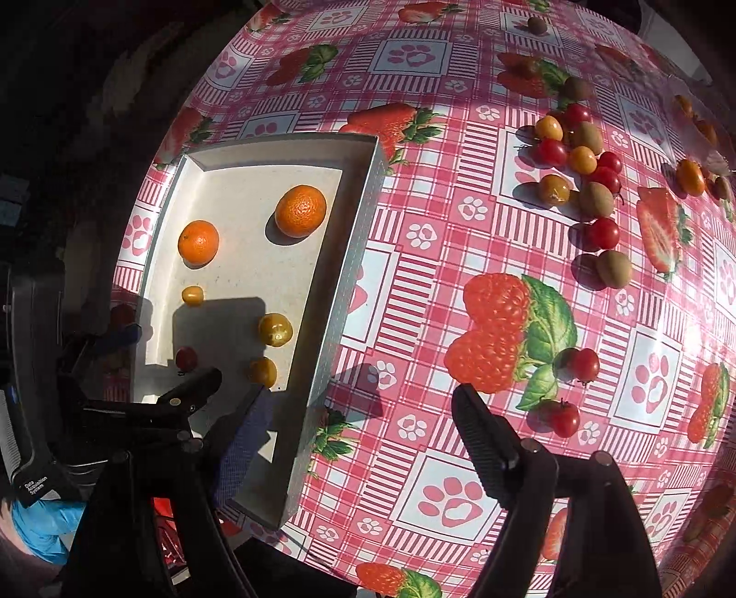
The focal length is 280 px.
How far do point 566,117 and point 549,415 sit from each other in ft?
0.78

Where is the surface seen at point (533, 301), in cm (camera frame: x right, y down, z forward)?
(11.1, -0.7, 15.8)

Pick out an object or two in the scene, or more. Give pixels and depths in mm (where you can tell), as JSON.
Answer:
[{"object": "round table", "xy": [460, 258], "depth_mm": 174}, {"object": "bright glare", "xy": [690, 331]}]

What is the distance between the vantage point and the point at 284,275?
207mm

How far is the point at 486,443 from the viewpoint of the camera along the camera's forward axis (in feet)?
0.26

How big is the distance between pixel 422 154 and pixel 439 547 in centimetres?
30.4

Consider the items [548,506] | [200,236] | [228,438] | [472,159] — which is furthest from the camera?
[200,236]

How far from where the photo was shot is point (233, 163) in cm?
23.3

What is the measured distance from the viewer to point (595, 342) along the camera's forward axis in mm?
143

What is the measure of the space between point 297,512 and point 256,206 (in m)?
0.27

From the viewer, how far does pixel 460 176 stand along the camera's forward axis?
0.580 ft

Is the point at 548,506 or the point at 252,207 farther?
the point at 252,207

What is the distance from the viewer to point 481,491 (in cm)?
15.7

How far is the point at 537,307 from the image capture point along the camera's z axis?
0.516ft

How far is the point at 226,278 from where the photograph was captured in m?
0.22

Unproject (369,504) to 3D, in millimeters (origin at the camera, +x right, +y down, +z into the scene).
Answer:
(6, 145, 180)

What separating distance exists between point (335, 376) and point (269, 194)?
0.16m

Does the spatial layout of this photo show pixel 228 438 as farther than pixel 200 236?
No
